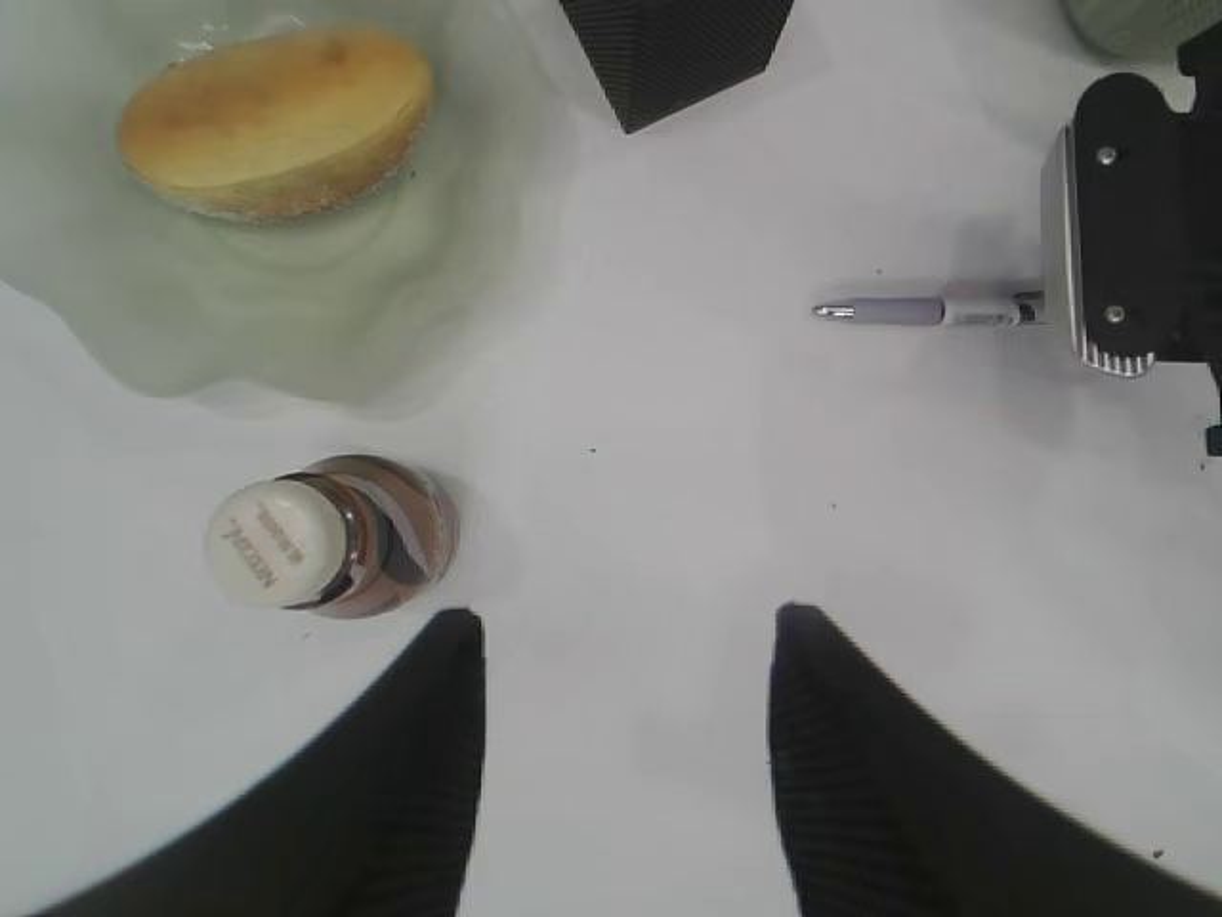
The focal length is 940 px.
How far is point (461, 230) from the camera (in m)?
0.41
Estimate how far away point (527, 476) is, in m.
0.40
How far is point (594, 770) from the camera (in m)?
0.39
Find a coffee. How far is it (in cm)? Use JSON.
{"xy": [327, 541], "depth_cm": 24.5}
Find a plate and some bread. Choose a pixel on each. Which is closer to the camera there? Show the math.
Plate: at (289, 287), depth ≈ 40.1 cm
Bread: at (277, 119), depth ≈ 34.6 cm
Depths: 34.6 < 40.1
Closer: bread
